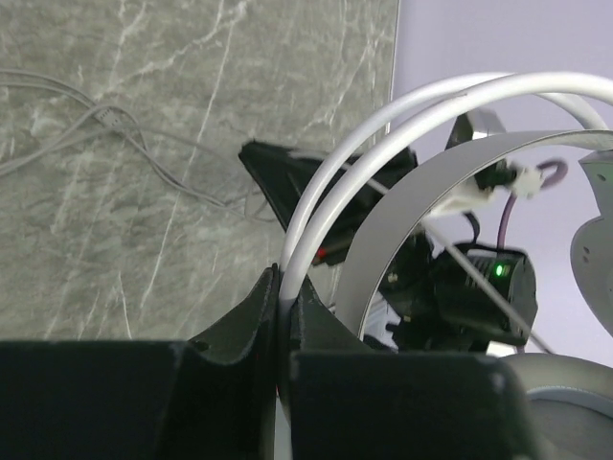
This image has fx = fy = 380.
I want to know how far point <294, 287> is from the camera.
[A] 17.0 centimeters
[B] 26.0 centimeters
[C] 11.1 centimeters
C
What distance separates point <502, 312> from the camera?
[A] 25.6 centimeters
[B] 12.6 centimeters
A
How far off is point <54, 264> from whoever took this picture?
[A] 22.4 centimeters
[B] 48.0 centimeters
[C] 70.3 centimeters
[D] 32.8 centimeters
D
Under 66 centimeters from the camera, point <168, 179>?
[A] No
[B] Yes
B
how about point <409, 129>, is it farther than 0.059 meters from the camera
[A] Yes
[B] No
A
